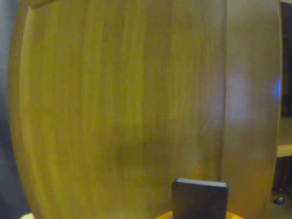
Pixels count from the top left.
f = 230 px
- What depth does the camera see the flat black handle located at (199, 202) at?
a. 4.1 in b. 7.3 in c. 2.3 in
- a
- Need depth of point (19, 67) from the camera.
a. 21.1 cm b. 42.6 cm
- a
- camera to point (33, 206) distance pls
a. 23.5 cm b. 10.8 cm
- a
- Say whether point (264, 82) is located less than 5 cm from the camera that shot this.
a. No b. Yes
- a
